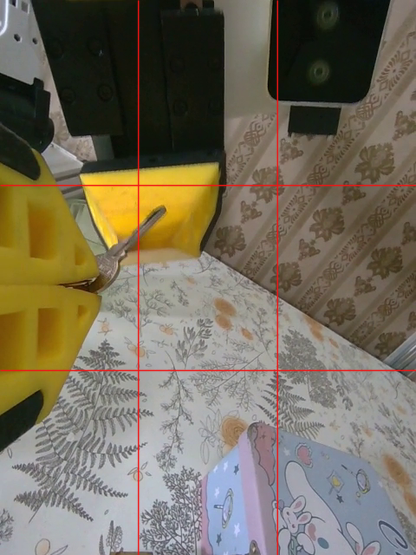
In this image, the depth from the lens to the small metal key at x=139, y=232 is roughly 3.9 inches.
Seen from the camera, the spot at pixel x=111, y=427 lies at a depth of 10.7 inches.
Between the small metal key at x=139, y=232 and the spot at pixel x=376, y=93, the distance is 24.9 inches.
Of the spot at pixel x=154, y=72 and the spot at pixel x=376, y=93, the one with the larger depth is the spot at pixel x=376, y=93.
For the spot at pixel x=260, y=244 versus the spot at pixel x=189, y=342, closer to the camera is the spot at pixel x=189, y=342.
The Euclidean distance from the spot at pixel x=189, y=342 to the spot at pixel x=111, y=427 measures 6.1 inches.
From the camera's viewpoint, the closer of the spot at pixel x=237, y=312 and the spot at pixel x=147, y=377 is the spot at pixel x=147, y=377.
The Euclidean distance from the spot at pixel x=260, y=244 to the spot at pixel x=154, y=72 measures 23.0 inches.
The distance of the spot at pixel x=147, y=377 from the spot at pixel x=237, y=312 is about 8.8 inches.
